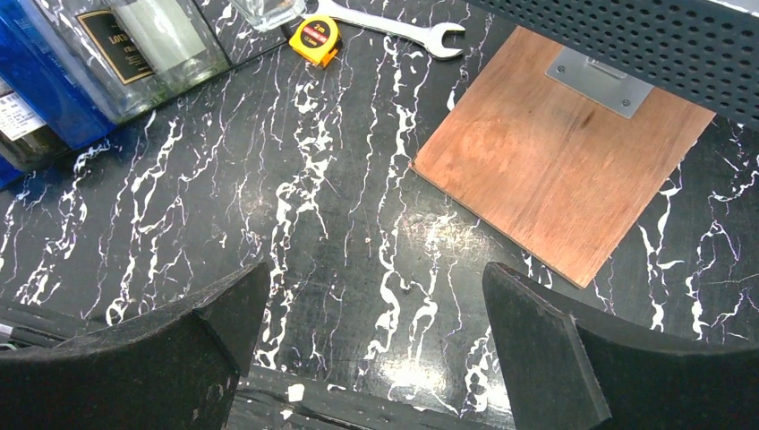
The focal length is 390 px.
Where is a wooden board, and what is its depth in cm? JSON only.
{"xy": [573, 152], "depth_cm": 40.2}
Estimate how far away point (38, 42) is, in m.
0.440
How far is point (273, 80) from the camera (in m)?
0.507
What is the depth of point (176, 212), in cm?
50.0
